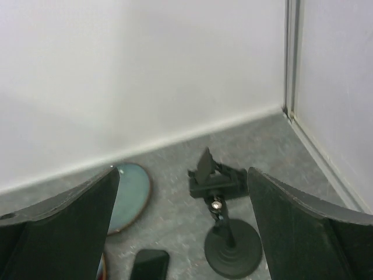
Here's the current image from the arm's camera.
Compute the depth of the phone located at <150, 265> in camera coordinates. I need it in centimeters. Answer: 46.1 centimeters
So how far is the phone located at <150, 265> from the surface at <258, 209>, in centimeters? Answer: 41.3 centimeters
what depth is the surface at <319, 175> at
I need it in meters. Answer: 0.501 meters
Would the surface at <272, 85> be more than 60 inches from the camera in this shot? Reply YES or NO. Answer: NO
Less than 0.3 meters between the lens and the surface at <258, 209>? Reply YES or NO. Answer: YES
